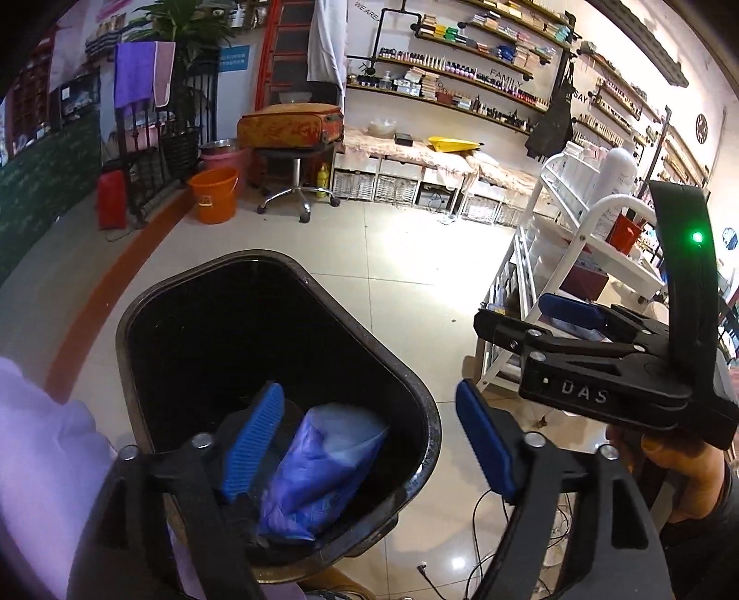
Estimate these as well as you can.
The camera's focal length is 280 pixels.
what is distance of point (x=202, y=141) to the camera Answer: 1.56 m
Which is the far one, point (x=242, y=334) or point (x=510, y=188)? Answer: Point (x=510, y=188)
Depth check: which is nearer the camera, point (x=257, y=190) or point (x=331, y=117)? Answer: Point (x=331, y=117)
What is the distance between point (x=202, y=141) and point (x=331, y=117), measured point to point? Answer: 1.15 m
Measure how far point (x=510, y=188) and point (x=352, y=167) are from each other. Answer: 1.06 m
